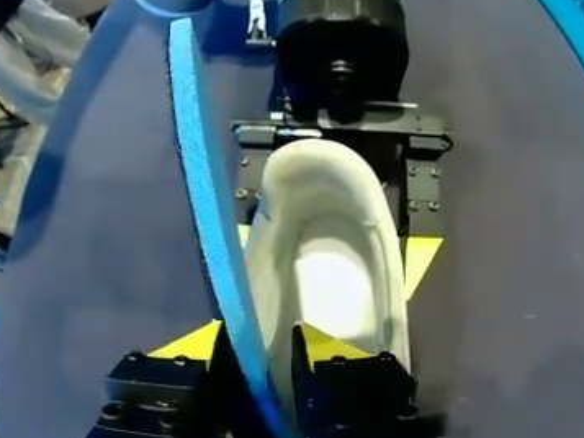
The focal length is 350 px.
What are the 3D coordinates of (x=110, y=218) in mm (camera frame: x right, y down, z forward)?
(-161, 1, 277)

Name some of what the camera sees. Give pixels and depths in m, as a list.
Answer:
- shoe [329, 270]: 0.150 m
- insole [205, 190]: 0.084 m

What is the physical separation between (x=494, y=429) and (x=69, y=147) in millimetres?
470

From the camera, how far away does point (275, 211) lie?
0.457 feet

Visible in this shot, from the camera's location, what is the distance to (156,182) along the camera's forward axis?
0.281 meters

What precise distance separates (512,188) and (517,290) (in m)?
0.075

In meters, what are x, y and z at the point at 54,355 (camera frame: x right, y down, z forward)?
(-0.208, 0.128, 0.238)

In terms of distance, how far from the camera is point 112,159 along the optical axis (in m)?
0.302

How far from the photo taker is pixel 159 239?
259 mm

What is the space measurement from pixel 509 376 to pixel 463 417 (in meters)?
0.040

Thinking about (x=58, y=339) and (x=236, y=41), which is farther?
(x=236, y=41)

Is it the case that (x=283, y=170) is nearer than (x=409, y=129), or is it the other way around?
(x=283, y=170)

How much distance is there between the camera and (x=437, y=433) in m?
0.174

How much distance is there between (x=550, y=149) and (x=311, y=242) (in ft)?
0.751

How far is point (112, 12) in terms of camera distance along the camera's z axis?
43.3 centimetres

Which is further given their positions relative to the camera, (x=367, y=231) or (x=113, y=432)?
(x=367, y=231)

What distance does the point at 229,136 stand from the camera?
11.10 inches

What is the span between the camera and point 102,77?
36.1cm
